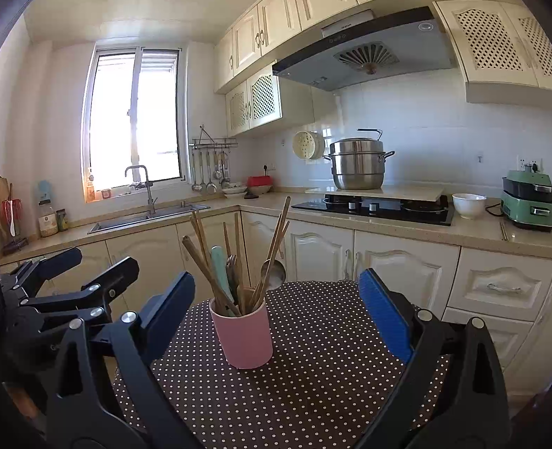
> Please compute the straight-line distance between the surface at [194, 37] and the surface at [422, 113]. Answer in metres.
Roughly 2.00 meters
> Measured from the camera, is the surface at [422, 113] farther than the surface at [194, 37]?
No
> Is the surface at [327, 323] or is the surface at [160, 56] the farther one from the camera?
The surface at [160, 56]
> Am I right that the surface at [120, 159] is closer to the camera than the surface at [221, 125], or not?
Yes
